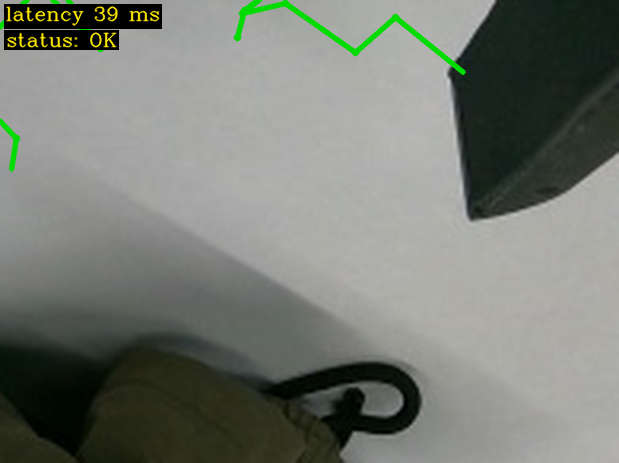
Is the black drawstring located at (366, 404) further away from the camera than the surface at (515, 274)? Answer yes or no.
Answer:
Yes
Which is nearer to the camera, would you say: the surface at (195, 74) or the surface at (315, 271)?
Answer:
The surface at (195, 74), I think.
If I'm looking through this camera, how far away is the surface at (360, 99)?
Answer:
15.5 cm.
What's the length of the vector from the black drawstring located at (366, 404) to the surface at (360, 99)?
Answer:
I'd say 11.9 cm.
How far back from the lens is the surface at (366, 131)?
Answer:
Maybe 16.1 cm.
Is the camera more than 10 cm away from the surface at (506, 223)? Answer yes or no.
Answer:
Yes
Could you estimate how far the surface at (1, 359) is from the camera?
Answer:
Somewhere near 21.6 cm.
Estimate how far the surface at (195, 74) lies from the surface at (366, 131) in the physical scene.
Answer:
Just about 4.1 cm.
